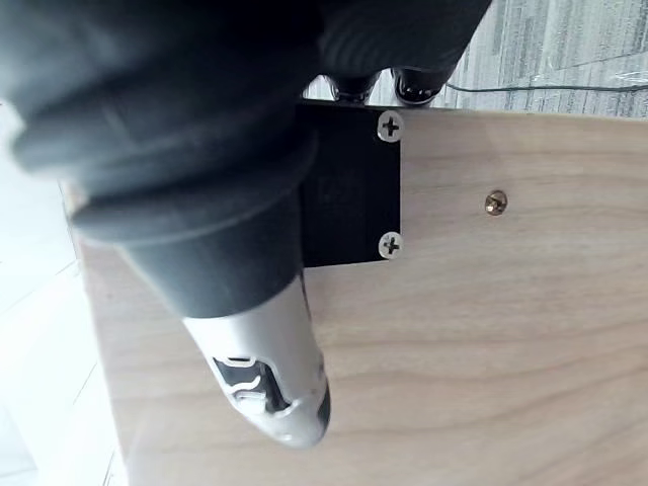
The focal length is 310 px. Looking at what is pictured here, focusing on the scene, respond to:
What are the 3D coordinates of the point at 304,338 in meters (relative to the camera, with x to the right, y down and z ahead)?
(-0.003, 0.021, 0.076)

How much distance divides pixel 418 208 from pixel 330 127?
4.5 centimetres

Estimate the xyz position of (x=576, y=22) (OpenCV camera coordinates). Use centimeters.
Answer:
(59.0, -52.5, 66.8)

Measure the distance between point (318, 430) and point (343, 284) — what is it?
0.156ft

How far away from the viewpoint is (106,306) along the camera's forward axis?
10.2cm

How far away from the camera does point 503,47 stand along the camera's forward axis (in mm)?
780

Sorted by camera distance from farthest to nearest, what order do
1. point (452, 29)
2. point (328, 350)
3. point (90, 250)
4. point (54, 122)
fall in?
point (328, 350)
point (90, 250)
point (452, 29)
point (54, 122)

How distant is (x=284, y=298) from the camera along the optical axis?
68 millimetres

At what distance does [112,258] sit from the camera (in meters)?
0.098

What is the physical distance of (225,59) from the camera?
0.142 feet

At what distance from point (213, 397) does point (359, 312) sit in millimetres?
62

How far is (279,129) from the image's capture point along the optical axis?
2.06 inches

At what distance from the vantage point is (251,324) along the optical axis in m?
0.065

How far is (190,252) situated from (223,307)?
14 mm

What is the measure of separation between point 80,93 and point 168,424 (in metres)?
0.111

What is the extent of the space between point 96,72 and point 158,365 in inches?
3.76

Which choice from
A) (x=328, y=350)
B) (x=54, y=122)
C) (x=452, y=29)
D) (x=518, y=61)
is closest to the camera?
(x=54, y=122)

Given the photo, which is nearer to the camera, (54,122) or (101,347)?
(54,122)

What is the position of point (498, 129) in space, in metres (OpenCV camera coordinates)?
(0.075, -0.052, 0.125)

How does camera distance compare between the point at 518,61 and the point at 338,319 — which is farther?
the point at 518,61

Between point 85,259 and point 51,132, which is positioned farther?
point 85,259

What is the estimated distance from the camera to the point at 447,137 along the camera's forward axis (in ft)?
0.376

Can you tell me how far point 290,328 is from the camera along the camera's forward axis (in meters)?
0.072
